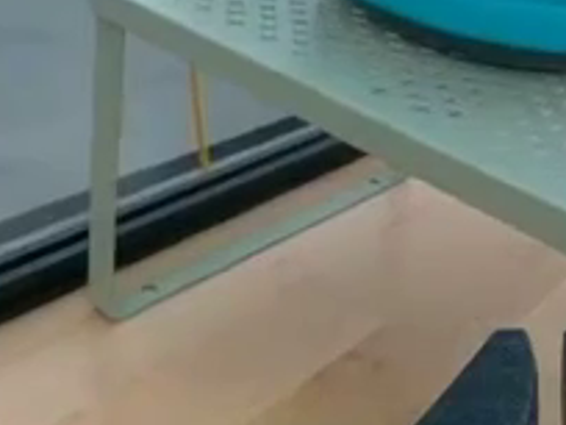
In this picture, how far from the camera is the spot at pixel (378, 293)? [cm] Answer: The camera is 45.3 cm from the spot at pixel (378, 293).
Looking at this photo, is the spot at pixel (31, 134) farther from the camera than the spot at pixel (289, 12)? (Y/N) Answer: Y
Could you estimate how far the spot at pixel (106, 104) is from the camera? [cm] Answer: Looks like 36.0 cm.
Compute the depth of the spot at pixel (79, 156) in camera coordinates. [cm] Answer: Maybe 228.8 cm.
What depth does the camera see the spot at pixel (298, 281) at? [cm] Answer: Estimated at 45.4 cm.
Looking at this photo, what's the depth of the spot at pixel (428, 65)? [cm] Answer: About 30.5 cm from the camera.
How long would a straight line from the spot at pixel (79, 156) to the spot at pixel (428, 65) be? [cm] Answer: It comes to 205.3 cm.
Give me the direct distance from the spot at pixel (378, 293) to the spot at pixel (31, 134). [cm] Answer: Best guess: 203.0 cm.
